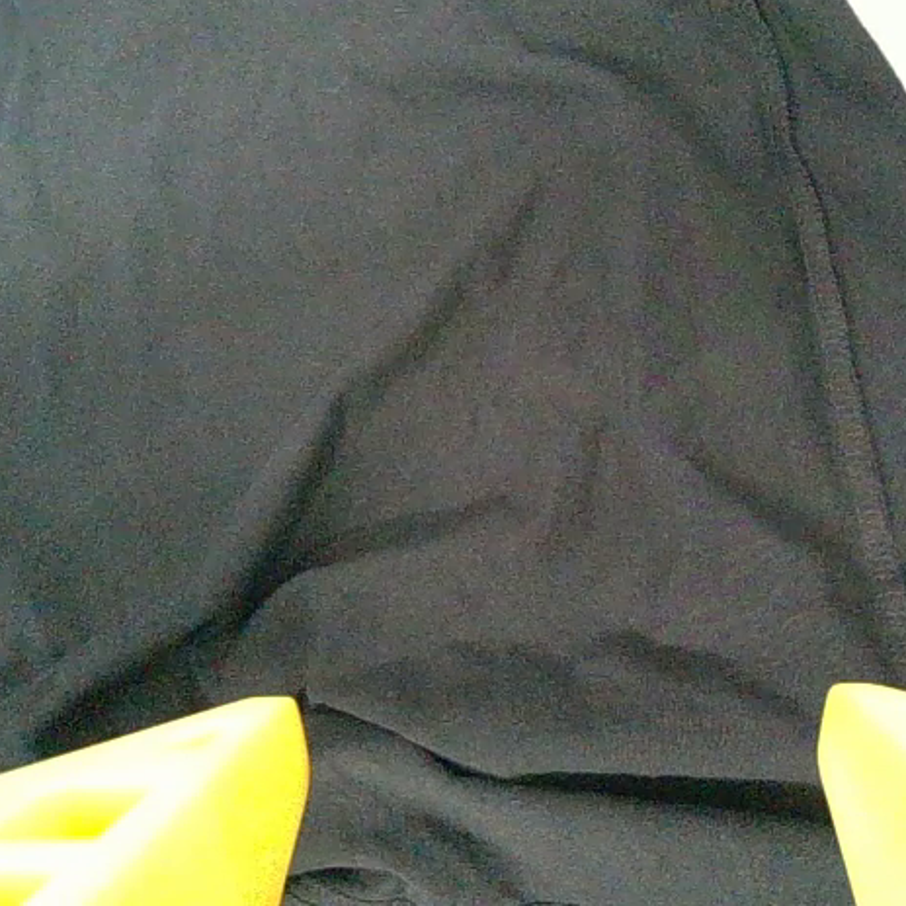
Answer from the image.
**Say whether the stitched hem seen at (844, 438) is less than 6 centimetres from the pincer tips. (yes/no)**
No.

